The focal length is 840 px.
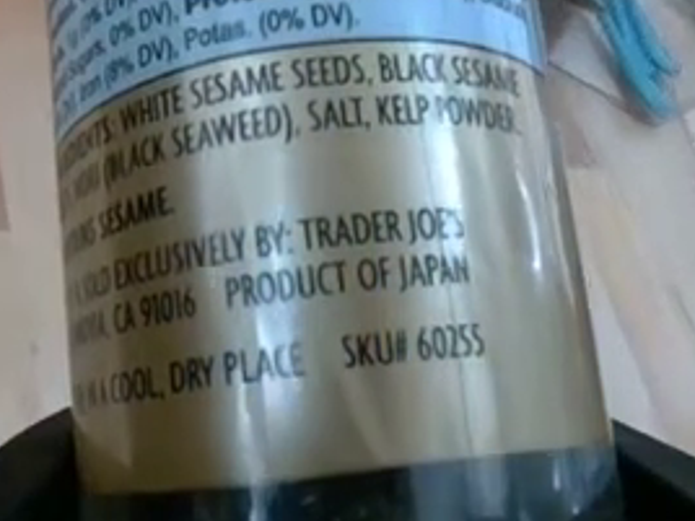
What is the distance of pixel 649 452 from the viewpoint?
0.311 feet

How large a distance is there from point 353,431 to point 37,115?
0.728 ft

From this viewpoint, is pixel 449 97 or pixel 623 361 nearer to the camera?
pixel 449 97

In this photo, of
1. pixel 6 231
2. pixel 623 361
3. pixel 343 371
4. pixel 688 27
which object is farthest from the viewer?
pixel 688 27

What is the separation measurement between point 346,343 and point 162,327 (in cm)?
1.7

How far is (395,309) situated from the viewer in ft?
0.24

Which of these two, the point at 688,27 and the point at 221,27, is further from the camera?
the point at 688,27

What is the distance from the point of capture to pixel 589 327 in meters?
0.09

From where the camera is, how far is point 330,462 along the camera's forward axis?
2.77 inches

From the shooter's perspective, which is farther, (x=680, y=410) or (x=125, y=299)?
(x=680, y=410)

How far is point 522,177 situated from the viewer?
3.32 inches

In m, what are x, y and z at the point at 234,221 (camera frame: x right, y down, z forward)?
(-0.010, -0.003, 0.075)

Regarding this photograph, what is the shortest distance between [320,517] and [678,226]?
423 mm

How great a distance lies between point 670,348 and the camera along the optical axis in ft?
1.33

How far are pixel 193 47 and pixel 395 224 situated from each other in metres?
0.03

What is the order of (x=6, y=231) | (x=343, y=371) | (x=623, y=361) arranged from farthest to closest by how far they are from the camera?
(x=623, y=361) → (x=6, y=231) → (x=343, y=371)

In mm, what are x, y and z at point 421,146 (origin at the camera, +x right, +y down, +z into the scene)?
(6, -10, 78)

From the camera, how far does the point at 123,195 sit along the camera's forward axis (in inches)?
3.14

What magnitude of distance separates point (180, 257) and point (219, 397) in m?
0.01

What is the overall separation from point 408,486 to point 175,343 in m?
0.02

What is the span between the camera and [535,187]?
0.09 metres

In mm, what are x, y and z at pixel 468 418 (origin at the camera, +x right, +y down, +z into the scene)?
(10, 14, 73)

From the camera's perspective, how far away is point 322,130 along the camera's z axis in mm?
76
